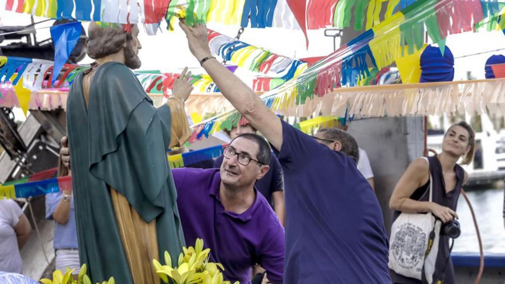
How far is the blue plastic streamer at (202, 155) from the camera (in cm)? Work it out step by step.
Endpoints: (182, 159), (222, 149)
Real span ~ 34.0 cm
Span in pixels = sqrt((222 - 182)**2 + (159 - 149)**2) = 41 px
Focal length ~ 1560 px
Depth = focal length * real span / span in pixels = 1560 * 34.0 / 41 = 1293.7 cm
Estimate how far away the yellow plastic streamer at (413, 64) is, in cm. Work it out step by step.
Endpoints: (424, 44), (414, 83)
Real span ~ 30.2 cm
Span in pixels = sqrt((424 - 414)**2 + (83 - 44)**2) = 40 px
Depth = focal length * real span / span in pixels = 1560 * 30.2 / 40 = 1177.8 cm
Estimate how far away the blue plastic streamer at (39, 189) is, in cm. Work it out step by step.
Endpoints: (15, 192), (58, 184)
Real span ~ 32.9 cm
Span in pixels = sqrt((58 - 15)**2 + (192 - 184)**2) = 44 px
Depth = focal length * real span / span in pixels = 1560 * 32.9 / 44 = 1166.5 cm
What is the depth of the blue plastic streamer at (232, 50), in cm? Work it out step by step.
Endpoints: (223, 59), (245, 42)
Real span ~ 20.5 cm
Span in pixels = sqrt((245 - 223)**2 + (59 - 42)**2) = 28 px
Depth = focal length * real span / span in pixels = 1560 * 20.5 / 28 = 1142.1 cm
